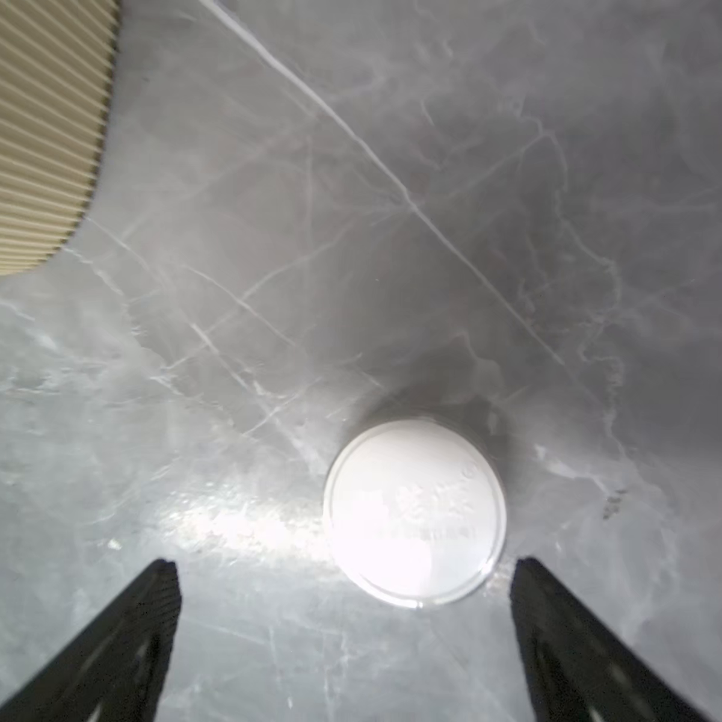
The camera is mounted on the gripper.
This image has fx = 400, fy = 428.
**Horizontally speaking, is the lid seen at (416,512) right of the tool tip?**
Yes

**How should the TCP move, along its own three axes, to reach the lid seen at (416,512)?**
28 mm to the right; 21 mm down; 40 mm forward

